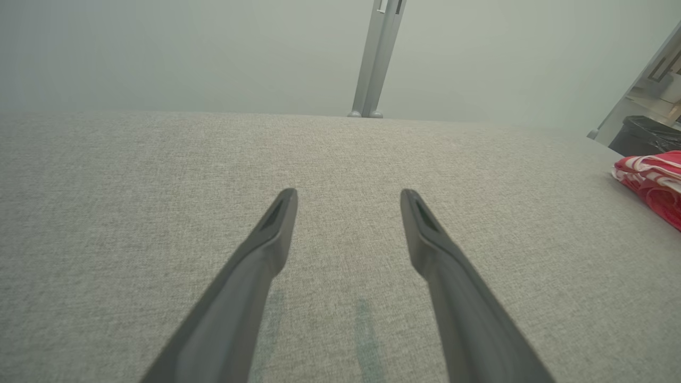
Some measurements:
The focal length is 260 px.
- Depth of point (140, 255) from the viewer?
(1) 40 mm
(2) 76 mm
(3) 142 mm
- 3
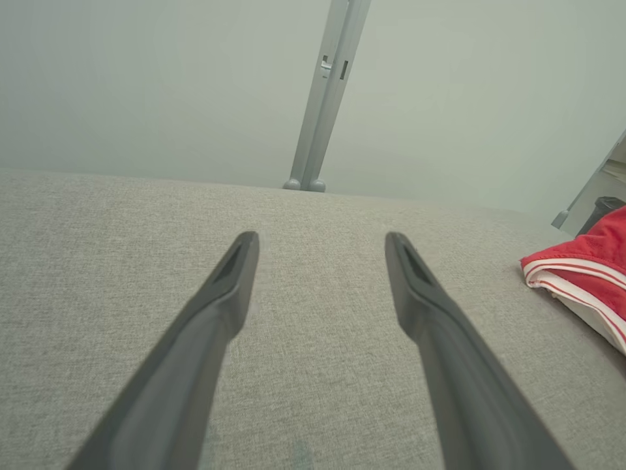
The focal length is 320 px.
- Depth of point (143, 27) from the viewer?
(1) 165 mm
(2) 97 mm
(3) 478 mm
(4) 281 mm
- 3
